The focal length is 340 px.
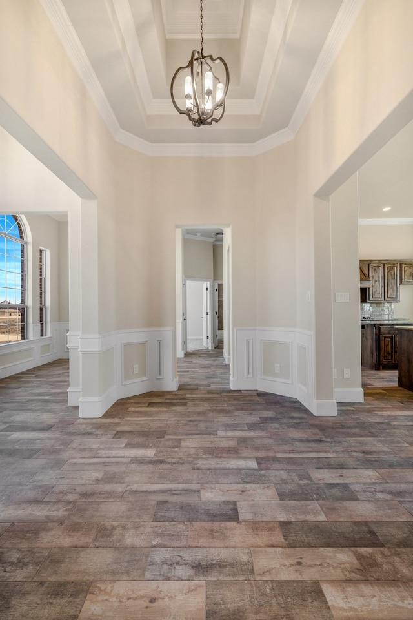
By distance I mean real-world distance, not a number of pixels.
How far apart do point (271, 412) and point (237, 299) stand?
1712 millimetres

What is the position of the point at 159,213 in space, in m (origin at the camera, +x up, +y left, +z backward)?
(1.40, 0.69, -4.95)

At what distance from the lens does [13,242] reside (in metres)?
7.02

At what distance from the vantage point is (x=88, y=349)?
387 centimetres

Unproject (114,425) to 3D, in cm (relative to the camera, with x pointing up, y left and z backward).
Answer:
(-122, 97, -357)

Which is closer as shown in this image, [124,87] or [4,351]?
[124,87]

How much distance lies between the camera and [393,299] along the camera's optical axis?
24.3ft

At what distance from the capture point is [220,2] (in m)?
3.54

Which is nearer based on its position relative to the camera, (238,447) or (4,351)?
(238,447)

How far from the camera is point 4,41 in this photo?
194cm

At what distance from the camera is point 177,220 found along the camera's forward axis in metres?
4.95

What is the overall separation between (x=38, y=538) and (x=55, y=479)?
25.6 inches

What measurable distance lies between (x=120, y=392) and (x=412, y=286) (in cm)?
688

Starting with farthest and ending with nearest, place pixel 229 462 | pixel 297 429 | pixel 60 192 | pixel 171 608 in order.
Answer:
1. pixel 60 192
2. pixel 297 429
3. pixel 229 462
4. pixel 171 608

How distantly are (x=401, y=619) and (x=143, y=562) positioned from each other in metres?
1.14

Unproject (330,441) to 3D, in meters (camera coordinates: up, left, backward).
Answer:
(-1.20, -1.13, -3.11)

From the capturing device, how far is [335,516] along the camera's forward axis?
2004 mm

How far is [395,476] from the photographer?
2480 millimetres

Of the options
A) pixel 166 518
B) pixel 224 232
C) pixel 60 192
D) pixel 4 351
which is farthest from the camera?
pixel 224 232

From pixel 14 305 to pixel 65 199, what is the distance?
3.65 metres

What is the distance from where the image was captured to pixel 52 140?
2596 millimetres

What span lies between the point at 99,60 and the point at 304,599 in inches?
166
